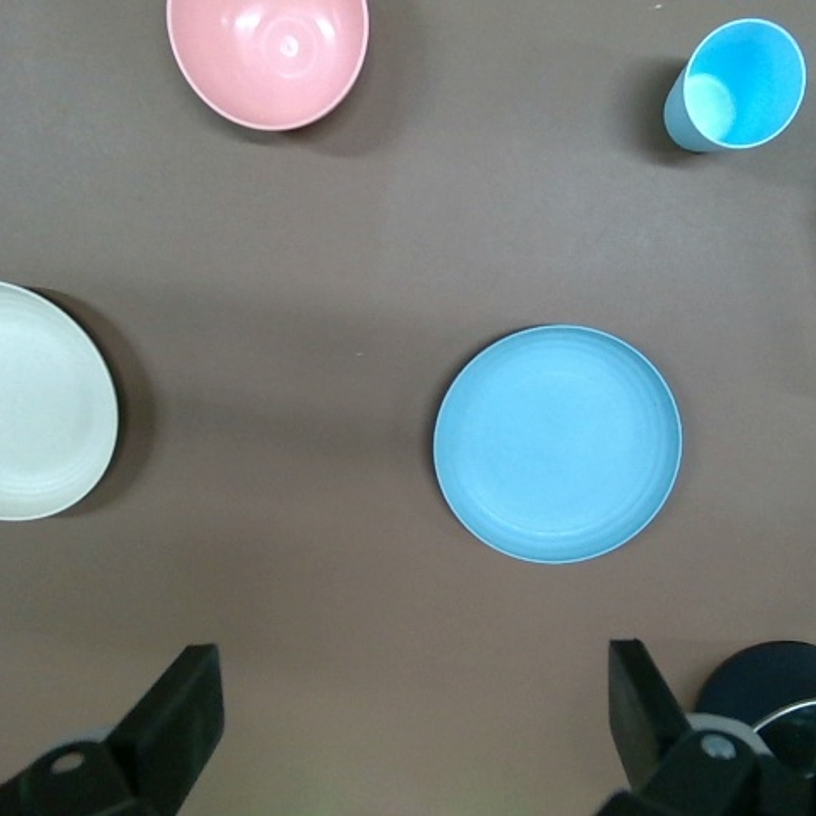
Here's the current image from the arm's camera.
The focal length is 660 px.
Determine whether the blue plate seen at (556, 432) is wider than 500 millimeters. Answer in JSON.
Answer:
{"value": false}
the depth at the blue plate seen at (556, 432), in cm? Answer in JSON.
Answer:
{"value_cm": 55.0}
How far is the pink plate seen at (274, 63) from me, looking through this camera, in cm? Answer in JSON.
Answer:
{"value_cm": 48.6}
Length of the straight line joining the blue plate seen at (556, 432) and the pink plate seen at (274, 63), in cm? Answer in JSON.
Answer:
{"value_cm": 35.8}
